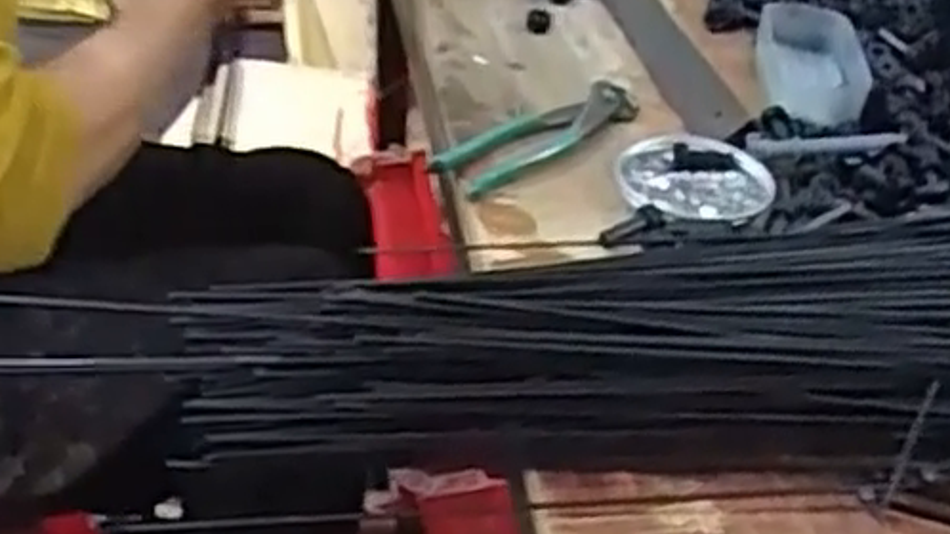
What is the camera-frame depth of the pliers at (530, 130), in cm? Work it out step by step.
Opposite edges: (445, 176), (626, 89)
True size across the line of sight ≈ 12.3 cm
Size in pixels = √((626 − 445)² + (176 − 89)²) = 201 px
Focal length ≈ 1250 px
Depth = focal length × true size / size in pixels = 1250 × 12.3 / 201 = 76.5 cm
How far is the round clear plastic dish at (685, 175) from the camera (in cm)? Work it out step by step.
Opposite edges: (615, 172), (775, 185)
True size across the line of sight ≈ 9.7 cm
Size in pixels = √((775 − 615)² + (185 − 172)²) = 161 px
Depth = focal length × true size / size in pixels = 1250 × 9.7 / 161 = 75.3 cm
